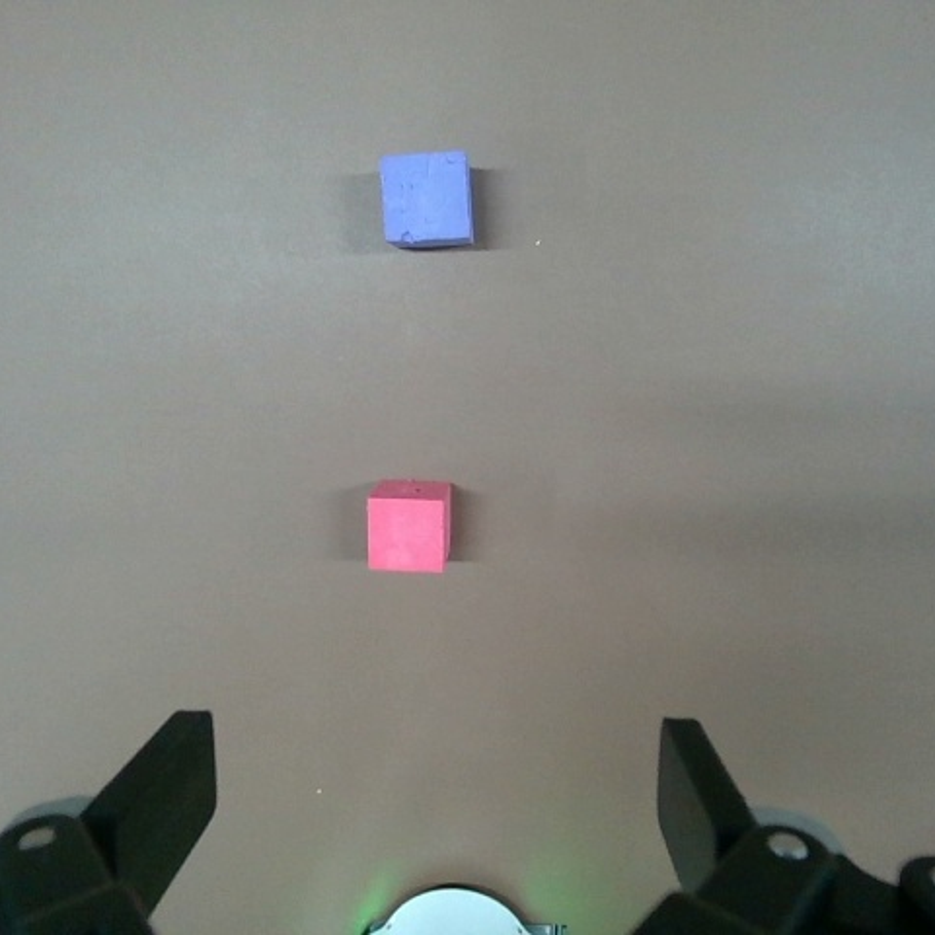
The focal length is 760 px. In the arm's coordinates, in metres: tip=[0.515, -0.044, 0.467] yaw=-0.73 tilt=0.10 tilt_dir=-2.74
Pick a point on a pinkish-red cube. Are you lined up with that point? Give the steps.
Pinkish-red cube: at (408, 511)
Where the gripper would land: (496, 451)
Gap right in the picture ≈ -0.067 m
Gap up in the picture ≈ -0.037 m
Picture right, in the arm's axes = (cos(yaw), sin(yaw)) = (cos(-0.73), sin(-0.73)) = (0.745, -0.667)
Picture up, in the arm's axes = (-sin(yaw), cos(yaw)) = (0.667, 0.745)
Move = gap right × picture right + gap up × picture up = -0.067 × (0.745, -0.667) + (-0.037) × (0.667, 0.745) = (-0.075, 0.017) m
Goal = tip + move = (0.515, -0.044) + (-0.075, 0.017) = (0.440, -0.027) m
Distance to move = √((-0.075)² + 0.017²) = 0.077 m
Lined up (within 0.02 m)? 0.077 ≥ 0.02, so no
